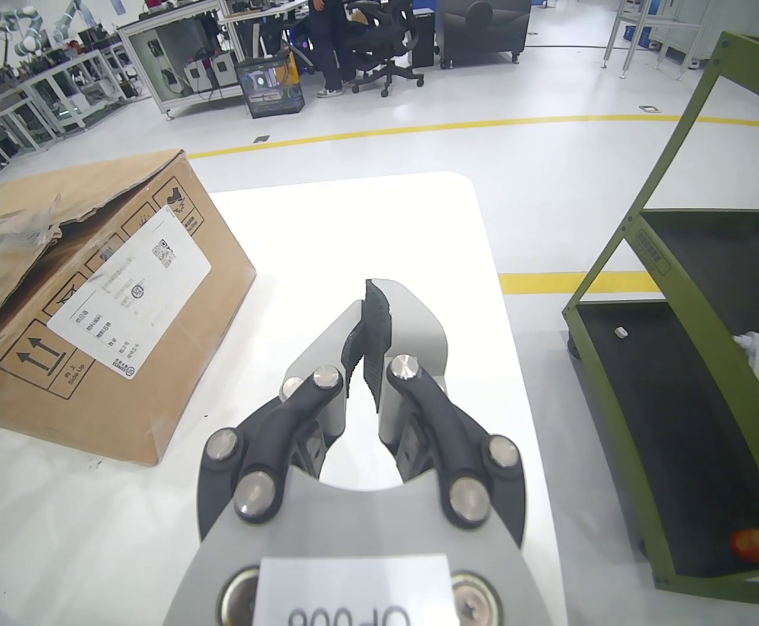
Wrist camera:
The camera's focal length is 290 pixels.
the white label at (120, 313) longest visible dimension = 122 mm
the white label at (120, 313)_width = 69 mm
